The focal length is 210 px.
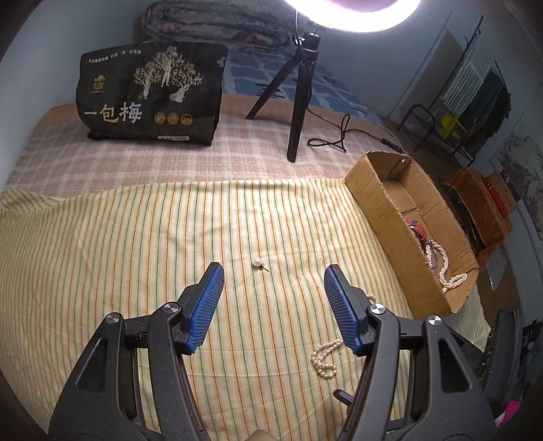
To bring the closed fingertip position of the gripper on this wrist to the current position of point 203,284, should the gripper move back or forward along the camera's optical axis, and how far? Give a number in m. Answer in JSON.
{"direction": "back", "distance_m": 0.039}

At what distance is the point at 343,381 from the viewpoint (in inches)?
5.96

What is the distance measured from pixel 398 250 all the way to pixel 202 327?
24.8 cm

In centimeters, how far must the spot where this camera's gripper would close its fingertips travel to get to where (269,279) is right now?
7.4

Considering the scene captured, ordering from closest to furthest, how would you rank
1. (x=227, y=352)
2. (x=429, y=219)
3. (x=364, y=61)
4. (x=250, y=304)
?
1. (x=227, y=352)
2. (x=250, y=304)
3. (x=429, y=219)
4. (x=364, y=61)

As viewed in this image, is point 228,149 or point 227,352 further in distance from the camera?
point 228,149

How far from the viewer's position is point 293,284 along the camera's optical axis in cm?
20.2

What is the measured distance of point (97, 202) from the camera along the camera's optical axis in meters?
0.179

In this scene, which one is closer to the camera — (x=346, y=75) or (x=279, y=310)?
(x=279, y=310)

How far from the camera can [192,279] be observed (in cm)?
17.7

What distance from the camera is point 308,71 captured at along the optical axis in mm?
247

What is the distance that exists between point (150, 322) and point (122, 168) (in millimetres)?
240

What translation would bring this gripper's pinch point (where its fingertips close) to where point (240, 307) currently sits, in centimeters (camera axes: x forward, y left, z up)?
(4.4, 2.8, -5.0)

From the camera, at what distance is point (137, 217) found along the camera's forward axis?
0.190m

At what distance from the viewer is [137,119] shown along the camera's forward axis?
22.4cm

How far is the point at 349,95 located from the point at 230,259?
0.852m

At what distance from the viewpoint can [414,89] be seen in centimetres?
147.4

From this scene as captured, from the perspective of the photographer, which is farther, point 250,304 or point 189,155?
point 189,155

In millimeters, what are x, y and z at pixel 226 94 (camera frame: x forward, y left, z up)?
(391, 99, 258)

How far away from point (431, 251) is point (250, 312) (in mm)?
312

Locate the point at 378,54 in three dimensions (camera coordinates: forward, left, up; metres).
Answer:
(1.205, -0.898, 1.343)

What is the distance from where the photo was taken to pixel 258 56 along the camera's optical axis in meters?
0.752

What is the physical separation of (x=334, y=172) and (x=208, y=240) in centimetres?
23.1

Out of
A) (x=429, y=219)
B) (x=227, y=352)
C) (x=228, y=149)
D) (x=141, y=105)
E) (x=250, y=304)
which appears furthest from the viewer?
(x=429, y=219)

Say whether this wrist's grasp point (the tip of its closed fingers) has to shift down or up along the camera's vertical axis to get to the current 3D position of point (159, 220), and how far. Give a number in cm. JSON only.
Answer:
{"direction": "up", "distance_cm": 2.8}

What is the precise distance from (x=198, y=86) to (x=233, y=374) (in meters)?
0.314

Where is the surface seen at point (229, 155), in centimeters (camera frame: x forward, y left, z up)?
(28.4, 6.0, 8.2)
